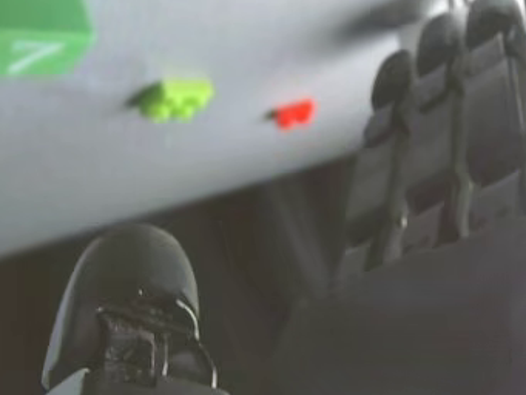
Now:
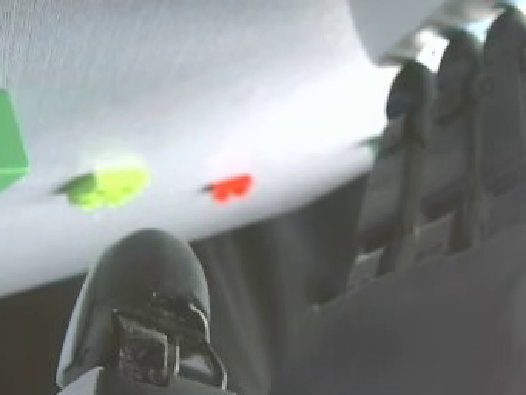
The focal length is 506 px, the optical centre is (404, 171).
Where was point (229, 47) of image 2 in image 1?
out of view
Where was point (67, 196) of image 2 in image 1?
[138, 109]
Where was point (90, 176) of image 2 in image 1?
[158, 85]
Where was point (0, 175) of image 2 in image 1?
[66, 40]
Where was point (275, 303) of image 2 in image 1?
[340, 240]
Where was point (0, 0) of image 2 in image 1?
out of view
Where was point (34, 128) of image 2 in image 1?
[100, 16]
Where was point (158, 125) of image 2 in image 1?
[219, 24]
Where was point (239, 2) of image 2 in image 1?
out of view
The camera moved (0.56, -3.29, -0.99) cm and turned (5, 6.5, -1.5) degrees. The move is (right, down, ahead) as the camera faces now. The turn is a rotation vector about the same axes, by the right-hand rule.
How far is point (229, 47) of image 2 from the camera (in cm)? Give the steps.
Same point in image 1: out of view, so can't triangulate
Depth by eye ~ 21.9 cm
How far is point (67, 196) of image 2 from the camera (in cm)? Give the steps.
Same point in image 1: (138, 109)
Lens distortion: small
Corrected for the turn = (138, 109) rotated by (-5, -6.5, 1.5) degrees = (64, 143)
Parallax in y = 143 - 196 = -53 px
Pixels from centre = 143 - 171 = -28 px
Depth = (focal length * move down - pixels from centre * move ahead) / parallax = (506 * (-3.29) - (-28) * (-0.99)) / (-53) = (-1664.74 - 27.72) / (-53) = -1692.46 / (-53) = 31.9 cm
